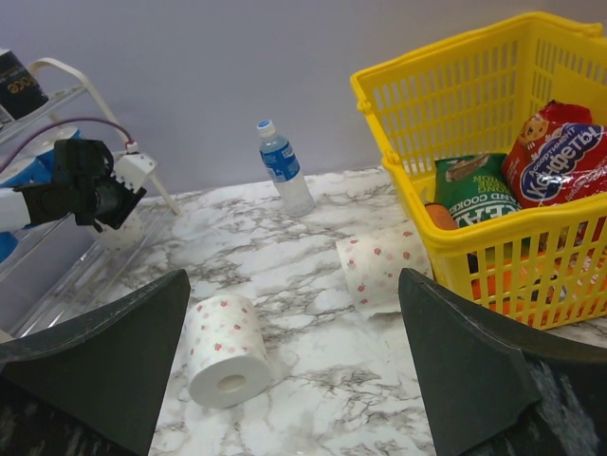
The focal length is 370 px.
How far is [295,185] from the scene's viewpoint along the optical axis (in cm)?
75.5

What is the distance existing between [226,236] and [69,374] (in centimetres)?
76.8

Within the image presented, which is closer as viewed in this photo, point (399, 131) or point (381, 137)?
point (381, 137)

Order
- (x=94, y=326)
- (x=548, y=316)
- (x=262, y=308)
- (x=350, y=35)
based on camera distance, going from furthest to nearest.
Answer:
(x=350, y=35)
(x=262, y=308)
(x=548, y=316)
(x=94, y=326)

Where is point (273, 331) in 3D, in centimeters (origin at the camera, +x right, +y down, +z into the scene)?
(-5.2, 16.2, 59.7)

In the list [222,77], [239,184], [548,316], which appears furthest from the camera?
[239,184]

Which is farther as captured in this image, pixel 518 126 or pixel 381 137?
pixel 518 126

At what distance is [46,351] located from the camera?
72 millimetres

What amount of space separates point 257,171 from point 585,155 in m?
0.681

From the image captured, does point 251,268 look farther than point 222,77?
No

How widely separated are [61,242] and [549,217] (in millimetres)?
1045

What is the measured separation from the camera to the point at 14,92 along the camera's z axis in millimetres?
672

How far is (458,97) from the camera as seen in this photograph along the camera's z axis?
2.181 feet

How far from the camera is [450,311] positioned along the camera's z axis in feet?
0.318

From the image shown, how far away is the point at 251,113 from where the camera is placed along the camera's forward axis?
83.7cm

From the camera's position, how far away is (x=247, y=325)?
517 mm

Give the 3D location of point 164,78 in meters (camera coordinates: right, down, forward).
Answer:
(-0.315, -0.338, 0.825)

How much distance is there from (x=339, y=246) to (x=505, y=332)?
456mm

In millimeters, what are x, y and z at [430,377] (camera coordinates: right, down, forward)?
(38, 45, 113)

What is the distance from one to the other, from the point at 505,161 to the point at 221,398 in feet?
1.833

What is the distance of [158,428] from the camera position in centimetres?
53.3

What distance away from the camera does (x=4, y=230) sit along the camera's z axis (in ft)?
1.663

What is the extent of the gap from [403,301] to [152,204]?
101.5 cm
